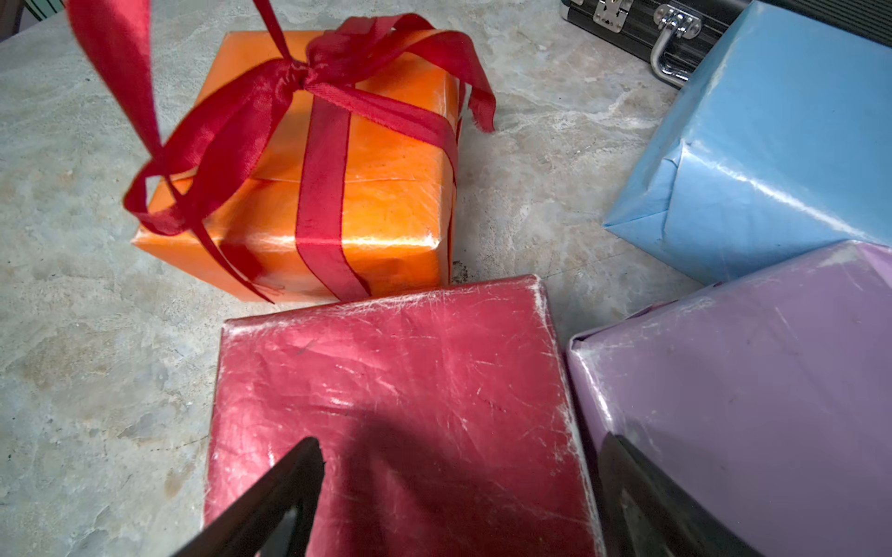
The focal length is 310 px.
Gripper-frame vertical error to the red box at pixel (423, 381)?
0.2 cm up
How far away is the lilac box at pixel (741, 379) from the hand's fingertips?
About 10.9 cm
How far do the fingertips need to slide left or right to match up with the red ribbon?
9.4 cm to the left
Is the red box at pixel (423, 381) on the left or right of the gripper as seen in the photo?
Left
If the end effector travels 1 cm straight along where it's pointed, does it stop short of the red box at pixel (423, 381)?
Yes
